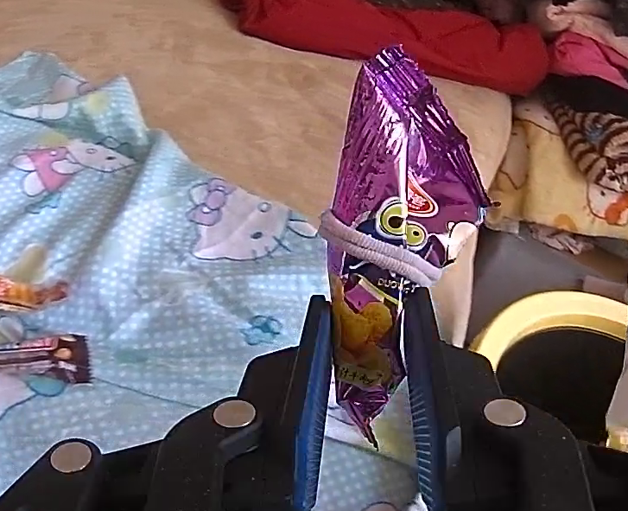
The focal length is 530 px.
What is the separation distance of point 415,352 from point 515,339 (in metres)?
0.270

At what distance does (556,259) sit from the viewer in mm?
817

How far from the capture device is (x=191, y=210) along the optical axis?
36.7 centimetres

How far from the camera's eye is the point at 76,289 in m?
0.295

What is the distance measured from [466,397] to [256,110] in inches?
19.58

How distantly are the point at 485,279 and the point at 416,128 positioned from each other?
77.6 cm

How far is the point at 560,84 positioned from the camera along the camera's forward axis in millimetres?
800

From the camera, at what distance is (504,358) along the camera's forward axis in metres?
0.338

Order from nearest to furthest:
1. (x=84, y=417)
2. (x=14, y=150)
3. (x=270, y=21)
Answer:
(x=84, y=417) < (x=14, y=150) < (x=270, y=21)

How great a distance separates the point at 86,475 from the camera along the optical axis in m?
0.069

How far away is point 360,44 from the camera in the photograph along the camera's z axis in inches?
27.87

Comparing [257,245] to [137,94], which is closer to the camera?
[257,245]

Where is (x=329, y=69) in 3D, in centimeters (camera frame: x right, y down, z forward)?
(1.9, -24.5, 67.5)

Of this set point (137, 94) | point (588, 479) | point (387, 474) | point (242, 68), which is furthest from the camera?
point (242, 68)

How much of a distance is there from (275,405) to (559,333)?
1.118 ft

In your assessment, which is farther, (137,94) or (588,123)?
(588,123)

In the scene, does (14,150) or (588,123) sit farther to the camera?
(588,123)

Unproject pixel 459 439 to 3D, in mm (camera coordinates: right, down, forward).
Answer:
(21, 29, 76)

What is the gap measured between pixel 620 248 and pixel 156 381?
799 mm

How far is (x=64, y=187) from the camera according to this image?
1.144 feet

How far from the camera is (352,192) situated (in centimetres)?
11.4

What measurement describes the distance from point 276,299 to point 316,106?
1.068 ft

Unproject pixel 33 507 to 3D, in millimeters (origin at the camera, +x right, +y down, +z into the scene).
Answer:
(-39, 36, 61)
